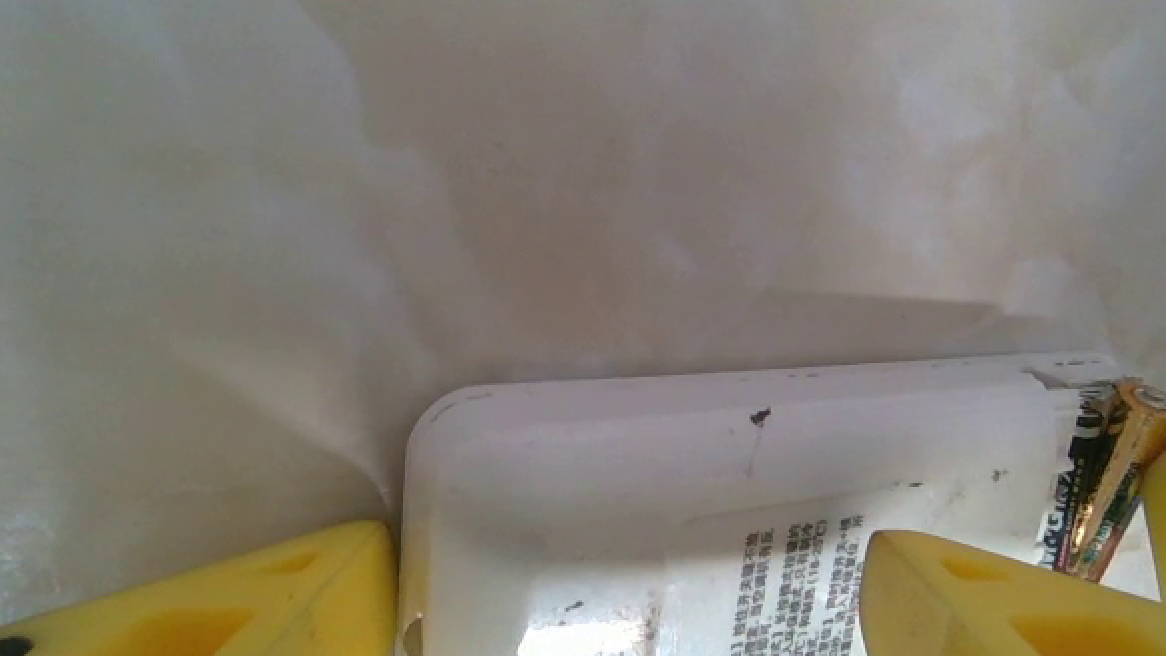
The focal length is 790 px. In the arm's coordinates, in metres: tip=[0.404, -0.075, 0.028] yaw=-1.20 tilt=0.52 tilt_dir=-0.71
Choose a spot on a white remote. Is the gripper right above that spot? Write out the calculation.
White remote: pixel (658, 533)
Going straight down, the gripper lands at: (631, 566)
Gap right in the picture ≈ 0.001 m
Gap up in the picture ≈ 0.007 m
Picture right, in the arm's axes = (cos(yaw), sin(yaw)) = (cos(-1.20), sin(-1.20)) = (0.362, -0.932)
Picture up, in the arm's axes = (-sin(yaw), cos(yaw)) = (0.932, 0.362)
Move = gap right × picture right + gap up × picture up = 0.001 × (0.362, -0.932) + 0.007 × (0.932, 0.362) = (0.007, 0.002) m
New position = tip + move = (0.404, -0.075) + (0.007, 0.002) = (0.411, -0.073) m
Length of the move = √(0.007² + 0.002²) = 0.007 m
Lined up (within 0.02 m)? 0.007 < 0.02, so yes
